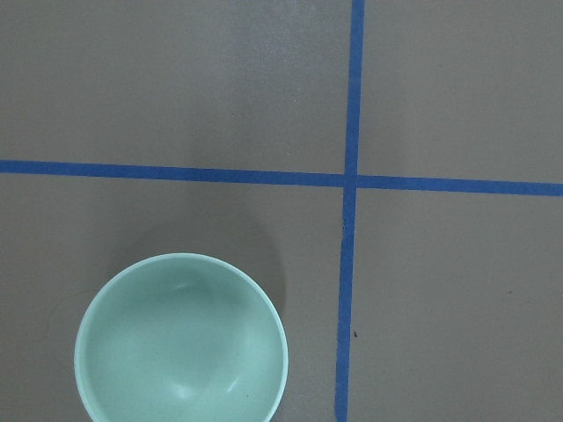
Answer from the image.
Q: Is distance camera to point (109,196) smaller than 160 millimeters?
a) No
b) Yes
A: a
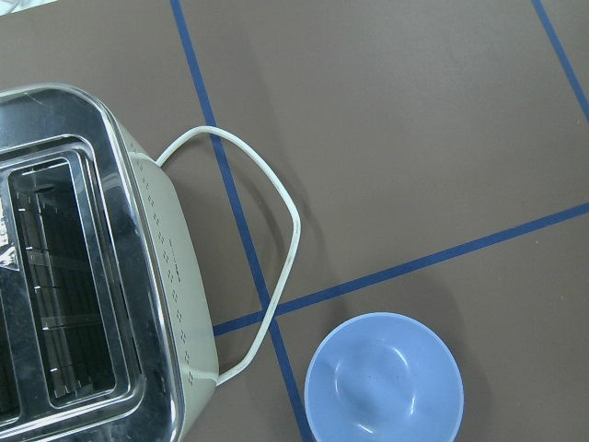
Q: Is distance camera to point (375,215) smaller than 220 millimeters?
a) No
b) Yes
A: a
